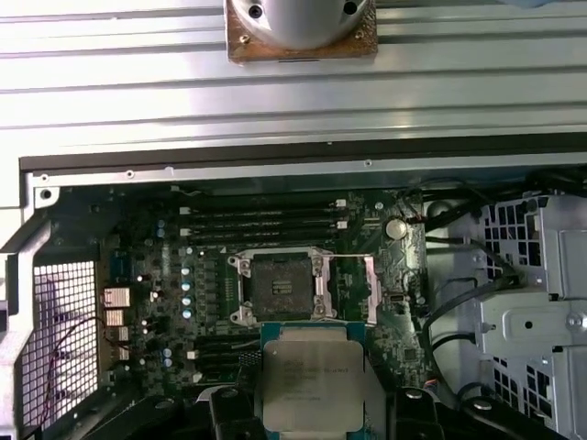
Tell me how far it is between the surface at (400, 200) and the surface at (262, 342). (in centimeters) Leave out the unit.
24.8

Is the surface at (262, 342) less than 30 cm away from where the picture was taken? (Y/N)
Y.

Out of the surface at (465, 119) and the surface at (482, 329), which one is the farther away?
surface at (465, 119)

The surface at (426, 175) to the surface at (465, 119), how far? (in centimeters) Leave out the unit.
12.9

Is the surface at (50, 52) farther from the camera than the surface at (426, 175), or is it the other way around?
surface at (50, 52)

How much distance separates the camera from the surface at (87, 133)? (in centimeters) Leave out the unit.
38.3

